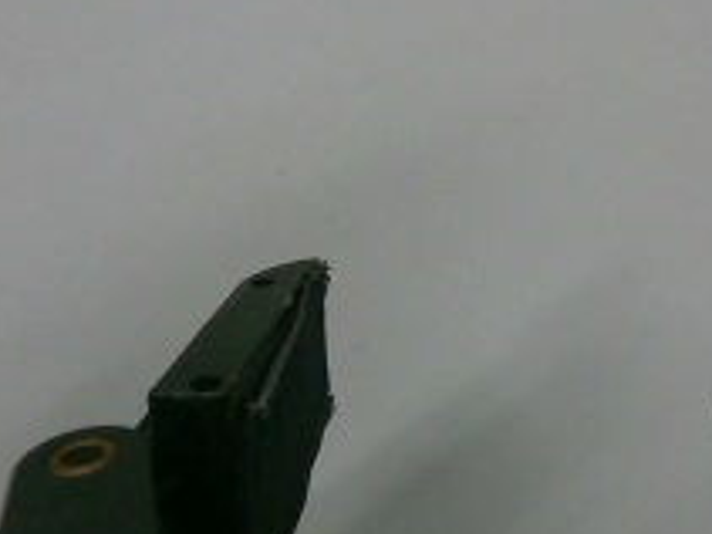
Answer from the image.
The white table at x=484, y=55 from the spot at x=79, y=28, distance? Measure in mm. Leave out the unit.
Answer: 107
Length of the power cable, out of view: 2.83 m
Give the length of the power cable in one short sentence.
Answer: The power cable is 2.83 m long.
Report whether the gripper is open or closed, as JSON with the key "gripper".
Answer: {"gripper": "open"}
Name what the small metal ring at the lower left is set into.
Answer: a rounded part of the gripper
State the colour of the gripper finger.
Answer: black
